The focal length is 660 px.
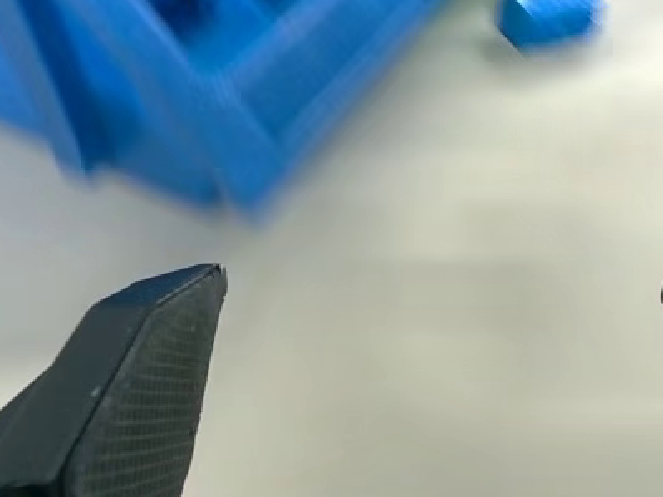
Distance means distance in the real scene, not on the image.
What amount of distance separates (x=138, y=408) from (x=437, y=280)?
108 millimetres

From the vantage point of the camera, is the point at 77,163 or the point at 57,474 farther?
the point at 77,163

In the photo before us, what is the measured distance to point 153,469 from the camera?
2.97 inches

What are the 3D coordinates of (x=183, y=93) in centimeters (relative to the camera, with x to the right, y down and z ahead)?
(-3.3, -3.5, 15.2)

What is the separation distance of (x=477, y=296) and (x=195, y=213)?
0.267 feet

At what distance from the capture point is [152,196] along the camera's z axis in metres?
0.19

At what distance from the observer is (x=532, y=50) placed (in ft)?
0.77

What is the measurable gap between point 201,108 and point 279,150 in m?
0.02

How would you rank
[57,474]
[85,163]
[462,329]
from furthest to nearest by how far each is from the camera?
[85,163] → [462,329] → [57,474]

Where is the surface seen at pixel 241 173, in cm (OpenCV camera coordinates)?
(-2.1, -1.8, 15.9)

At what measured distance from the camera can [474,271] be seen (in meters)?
0.17

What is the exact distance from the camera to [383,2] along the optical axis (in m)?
0.20

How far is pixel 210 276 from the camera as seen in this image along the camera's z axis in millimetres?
99

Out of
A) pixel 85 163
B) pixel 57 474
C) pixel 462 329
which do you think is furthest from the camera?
pixel 85 163

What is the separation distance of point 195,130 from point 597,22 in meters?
0.16

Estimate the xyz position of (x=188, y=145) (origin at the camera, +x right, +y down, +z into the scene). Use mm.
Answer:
(-34, -25, 162)

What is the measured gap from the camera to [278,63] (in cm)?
16.6

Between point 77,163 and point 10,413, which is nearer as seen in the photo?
point 10,413

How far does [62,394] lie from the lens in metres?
0.07

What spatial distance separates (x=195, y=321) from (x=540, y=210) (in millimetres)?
123

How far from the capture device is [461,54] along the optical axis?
0.771 feet

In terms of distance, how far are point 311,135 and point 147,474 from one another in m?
0.11
